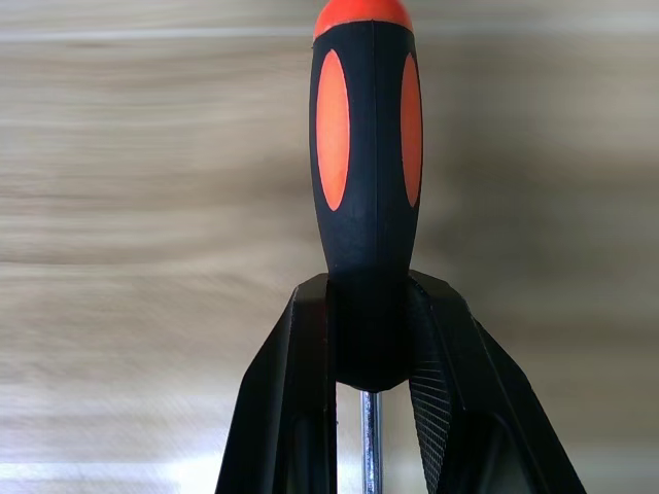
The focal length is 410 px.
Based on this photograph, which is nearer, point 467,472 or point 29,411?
point 467,472

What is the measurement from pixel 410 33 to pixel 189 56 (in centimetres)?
10.3

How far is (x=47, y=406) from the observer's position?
0.414 ft

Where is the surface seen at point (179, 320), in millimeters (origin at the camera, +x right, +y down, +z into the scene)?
(-48, 23, 131)

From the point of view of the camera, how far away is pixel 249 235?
0.443ft

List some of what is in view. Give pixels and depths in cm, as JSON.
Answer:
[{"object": "screwdriver", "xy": [365, 185], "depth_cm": 7.9}]

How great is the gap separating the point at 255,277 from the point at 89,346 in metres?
0.06

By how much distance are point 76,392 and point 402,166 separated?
12.2cm

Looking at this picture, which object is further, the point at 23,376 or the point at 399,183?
the point at 23,376

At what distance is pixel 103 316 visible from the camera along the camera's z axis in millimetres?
132

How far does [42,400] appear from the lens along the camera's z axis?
0.415 feet

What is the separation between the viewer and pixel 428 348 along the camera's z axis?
71 millimetres

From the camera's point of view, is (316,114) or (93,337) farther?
(93,337)

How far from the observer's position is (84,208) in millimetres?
141

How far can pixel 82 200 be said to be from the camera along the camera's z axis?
14.1cm

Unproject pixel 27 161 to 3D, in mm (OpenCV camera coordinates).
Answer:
(-109, -33, 145)

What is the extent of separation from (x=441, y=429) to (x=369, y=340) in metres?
0.03

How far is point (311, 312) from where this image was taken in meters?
0.07
